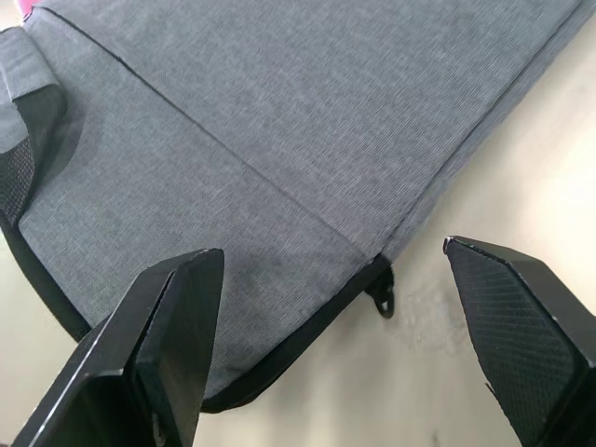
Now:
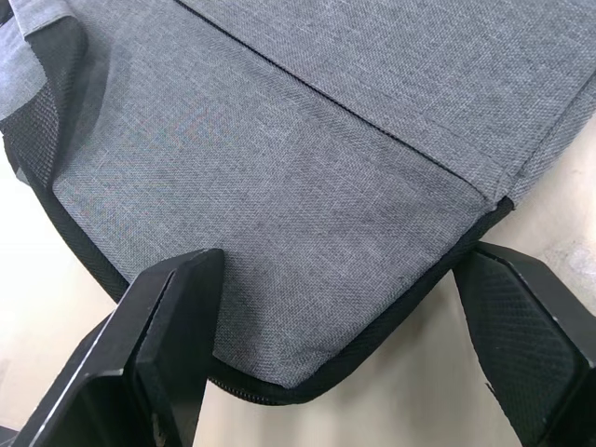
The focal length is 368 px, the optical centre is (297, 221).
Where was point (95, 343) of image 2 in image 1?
on the gripper
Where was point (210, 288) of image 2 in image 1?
on the gripper
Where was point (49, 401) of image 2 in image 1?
on the gripper
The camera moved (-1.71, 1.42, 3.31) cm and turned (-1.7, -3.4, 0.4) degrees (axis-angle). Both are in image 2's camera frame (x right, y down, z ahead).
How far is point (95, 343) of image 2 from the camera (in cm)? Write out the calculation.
Match in image 1: it moves with the camera, so can't triangulate
Estimated depth ≈ 5.9 cm
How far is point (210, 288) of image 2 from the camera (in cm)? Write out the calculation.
Match in image 1: it moves with the camera, so can't triangulate
Estimated depth ≈ 8.8 cm
